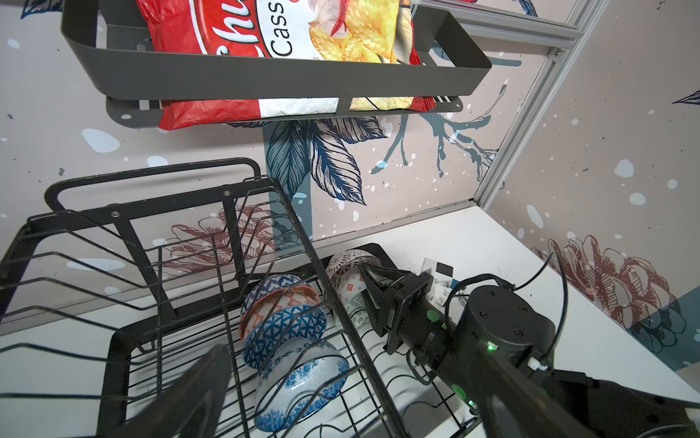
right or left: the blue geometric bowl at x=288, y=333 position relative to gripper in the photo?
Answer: Left.
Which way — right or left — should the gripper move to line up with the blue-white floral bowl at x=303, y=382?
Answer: Left.
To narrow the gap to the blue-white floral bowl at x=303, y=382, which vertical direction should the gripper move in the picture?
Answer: Down.
